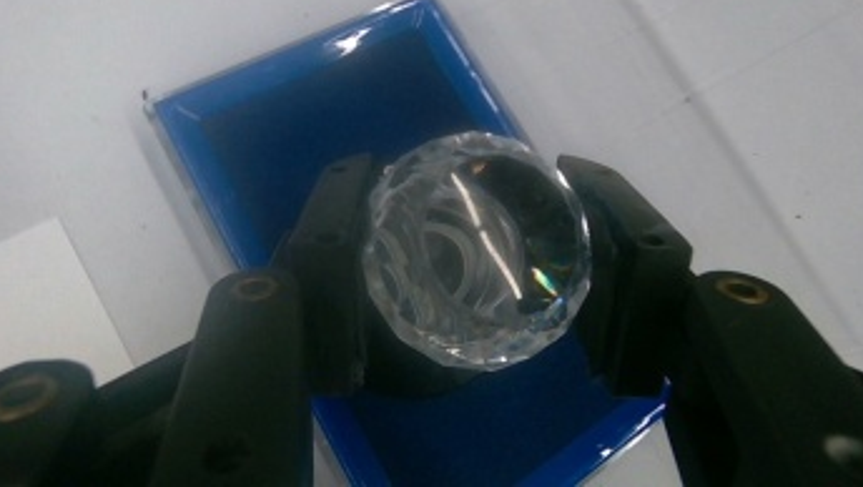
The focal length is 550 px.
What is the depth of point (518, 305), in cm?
8.4
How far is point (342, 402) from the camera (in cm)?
12.6
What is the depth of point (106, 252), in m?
0.139
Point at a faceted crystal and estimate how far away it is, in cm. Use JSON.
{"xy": [475, 249], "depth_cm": 8.7}
